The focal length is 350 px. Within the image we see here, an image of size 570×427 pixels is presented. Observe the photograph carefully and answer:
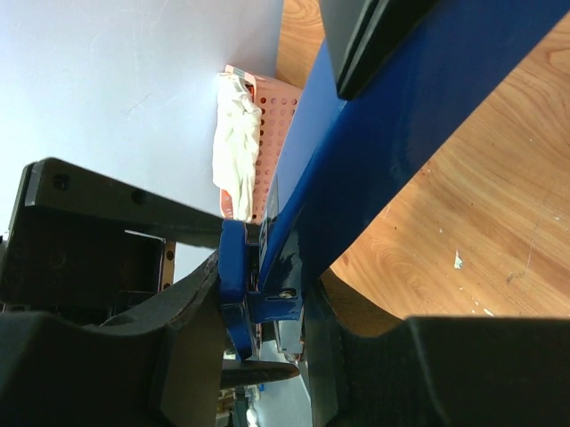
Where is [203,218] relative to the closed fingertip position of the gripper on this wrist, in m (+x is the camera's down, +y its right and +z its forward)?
(-0.016, -0.033, 0.025)

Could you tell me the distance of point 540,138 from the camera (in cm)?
20.6

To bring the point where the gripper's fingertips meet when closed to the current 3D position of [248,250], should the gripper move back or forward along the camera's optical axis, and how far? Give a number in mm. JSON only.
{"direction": "back", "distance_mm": 32}

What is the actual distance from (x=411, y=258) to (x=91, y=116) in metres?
0.574

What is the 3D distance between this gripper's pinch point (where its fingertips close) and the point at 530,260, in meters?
0.176

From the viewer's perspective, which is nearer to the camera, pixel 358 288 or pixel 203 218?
pixel 203 218

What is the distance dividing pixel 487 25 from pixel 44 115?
2.280 ft

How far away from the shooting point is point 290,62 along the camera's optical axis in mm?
553

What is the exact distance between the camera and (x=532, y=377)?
1.21 inches

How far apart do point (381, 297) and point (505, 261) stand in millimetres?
153

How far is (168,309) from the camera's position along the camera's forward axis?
0.270 ft

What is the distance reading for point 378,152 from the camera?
6.2 cm

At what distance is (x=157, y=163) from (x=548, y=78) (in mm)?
634

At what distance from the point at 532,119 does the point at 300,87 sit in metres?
0.363

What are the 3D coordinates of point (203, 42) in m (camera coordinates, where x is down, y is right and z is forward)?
(-0.292, -0.136, 0.594)

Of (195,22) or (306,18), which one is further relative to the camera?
(195,22)

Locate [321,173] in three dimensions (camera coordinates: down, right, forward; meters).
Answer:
(-0.007, 0.007, 0.065)

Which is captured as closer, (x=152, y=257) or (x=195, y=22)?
(x=152, y=257)

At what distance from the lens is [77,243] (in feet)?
0.522

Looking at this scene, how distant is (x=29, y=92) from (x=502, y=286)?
686 millimetres

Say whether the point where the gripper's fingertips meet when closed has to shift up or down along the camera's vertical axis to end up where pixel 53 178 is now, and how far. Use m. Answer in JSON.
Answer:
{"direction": "up", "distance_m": 0.034}

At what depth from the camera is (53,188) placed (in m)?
0.146

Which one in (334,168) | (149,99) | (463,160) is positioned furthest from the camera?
(149,99)

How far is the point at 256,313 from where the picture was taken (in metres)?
0.117

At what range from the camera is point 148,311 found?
0.254ft

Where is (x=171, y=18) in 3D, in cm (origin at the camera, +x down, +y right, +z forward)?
(-31.5, -18.1, 55.9)

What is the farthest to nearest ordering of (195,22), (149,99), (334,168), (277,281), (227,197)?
(227,197), (149,99), (195,22), (277,281), (334,168)
